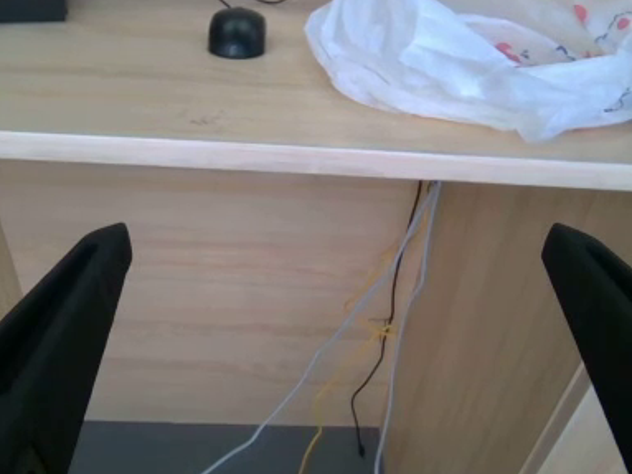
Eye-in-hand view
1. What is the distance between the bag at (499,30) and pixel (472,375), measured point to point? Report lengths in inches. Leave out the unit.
16.5
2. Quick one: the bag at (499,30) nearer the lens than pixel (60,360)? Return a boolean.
False
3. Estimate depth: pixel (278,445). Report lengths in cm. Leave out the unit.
113.4
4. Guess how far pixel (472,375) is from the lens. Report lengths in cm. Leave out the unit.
70.0
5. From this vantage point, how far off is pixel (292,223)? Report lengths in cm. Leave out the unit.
87.1
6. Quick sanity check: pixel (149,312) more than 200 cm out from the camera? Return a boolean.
False
